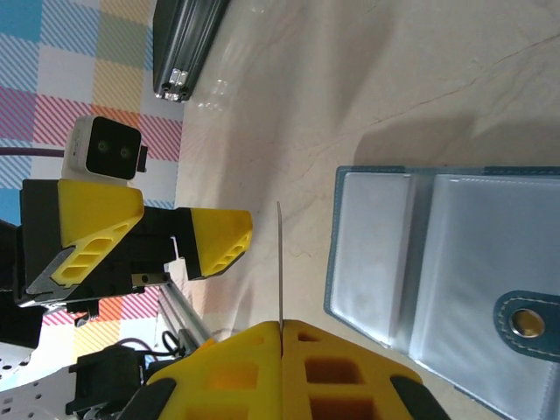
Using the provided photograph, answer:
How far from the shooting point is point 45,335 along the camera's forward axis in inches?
26.38

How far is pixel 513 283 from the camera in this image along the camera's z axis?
134 millimetres

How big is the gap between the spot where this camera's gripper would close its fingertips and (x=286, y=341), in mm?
17

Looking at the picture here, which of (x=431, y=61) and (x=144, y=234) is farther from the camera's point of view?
(x=144, y=234)

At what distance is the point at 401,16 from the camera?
20.7 cm

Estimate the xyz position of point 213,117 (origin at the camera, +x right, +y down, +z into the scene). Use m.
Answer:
(-0.092, -0.138, 0.508)

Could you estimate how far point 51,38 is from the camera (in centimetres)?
62.3

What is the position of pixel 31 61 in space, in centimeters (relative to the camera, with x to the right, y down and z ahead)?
(-44.0, -26.9, 61.2)

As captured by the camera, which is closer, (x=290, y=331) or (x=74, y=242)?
(x=290, y=331)

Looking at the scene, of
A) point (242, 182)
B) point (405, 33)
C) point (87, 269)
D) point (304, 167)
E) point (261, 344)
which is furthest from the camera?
point (242, 182)

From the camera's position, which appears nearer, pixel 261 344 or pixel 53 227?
pixel 261 344

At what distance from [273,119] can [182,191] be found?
347mm

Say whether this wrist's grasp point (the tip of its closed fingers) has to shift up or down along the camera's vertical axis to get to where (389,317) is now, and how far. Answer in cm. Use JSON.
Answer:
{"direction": "down", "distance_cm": 2.2}

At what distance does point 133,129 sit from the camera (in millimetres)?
265

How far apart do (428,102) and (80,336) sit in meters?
0.78

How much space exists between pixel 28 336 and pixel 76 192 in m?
0.19

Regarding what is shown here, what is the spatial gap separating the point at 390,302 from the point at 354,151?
103mm

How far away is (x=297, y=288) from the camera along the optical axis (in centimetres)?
28.3

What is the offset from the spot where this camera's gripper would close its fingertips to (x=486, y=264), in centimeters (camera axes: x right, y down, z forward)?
(8.7, -1.3, 5.1)

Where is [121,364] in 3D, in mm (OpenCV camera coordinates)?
(-190, 188, 419)

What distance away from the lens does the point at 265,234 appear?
1.116ft

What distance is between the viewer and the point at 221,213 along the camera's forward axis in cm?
26.7

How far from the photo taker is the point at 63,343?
0.69 meters

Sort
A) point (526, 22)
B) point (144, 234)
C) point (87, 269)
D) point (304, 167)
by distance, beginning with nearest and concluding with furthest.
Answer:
1. point (526, 22)
2. point (87, 269)
3. point (144, 234)
4. point (304, 167)

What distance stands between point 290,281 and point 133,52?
0.63m

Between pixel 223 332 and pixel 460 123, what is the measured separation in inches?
13.72

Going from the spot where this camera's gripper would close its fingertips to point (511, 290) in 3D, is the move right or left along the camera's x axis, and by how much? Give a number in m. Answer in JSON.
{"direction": "right", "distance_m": 0.092}
